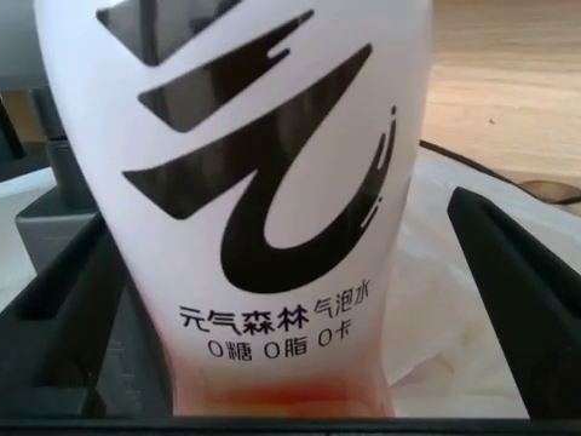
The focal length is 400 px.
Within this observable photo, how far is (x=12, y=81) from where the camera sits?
396mm

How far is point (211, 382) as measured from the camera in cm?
8.0

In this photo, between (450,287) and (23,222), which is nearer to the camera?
(23,222)

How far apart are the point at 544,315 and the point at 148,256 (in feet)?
0.251

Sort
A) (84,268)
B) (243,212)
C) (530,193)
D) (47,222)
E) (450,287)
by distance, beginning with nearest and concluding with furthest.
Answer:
(243,212), (84,268), (47,222), (450,287), (530,193)

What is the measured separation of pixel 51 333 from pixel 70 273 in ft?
0.060

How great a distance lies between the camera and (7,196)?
0.544ft

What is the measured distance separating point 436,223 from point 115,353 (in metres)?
0.131

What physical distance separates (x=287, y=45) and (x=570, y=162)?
0.383 m

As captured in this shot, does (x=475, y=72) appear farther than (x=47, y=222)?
Yes

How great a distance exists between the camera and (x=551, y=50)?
12.63 inches

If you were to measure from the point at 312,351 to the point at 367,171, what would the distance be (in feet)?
0.120

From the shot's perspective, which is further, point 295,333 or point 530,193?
point 530,193

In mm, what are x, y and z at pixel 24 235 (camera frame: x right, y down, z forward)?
(-84, 6, 121)

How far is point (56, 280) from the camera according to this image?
0.082 meters

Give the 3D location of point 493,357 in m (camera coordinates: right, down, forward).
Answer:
(0.065, 0.045, 0.132)

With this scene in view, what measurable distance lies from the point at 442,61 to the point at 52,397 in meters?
0.382

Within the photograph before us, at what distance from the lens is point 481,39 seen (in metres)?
0.339

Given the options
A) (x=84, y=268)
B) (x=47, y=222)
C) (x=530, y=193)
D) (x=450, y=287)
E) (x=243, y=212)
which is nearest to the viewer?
(x=243, y=212)

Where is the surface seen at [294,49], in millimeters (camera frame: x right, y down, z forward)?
(0, -21, 49)

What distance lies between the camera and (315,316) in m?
0.071

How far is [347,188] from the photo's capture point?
61 mm

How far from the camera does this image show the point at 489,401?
0.132m
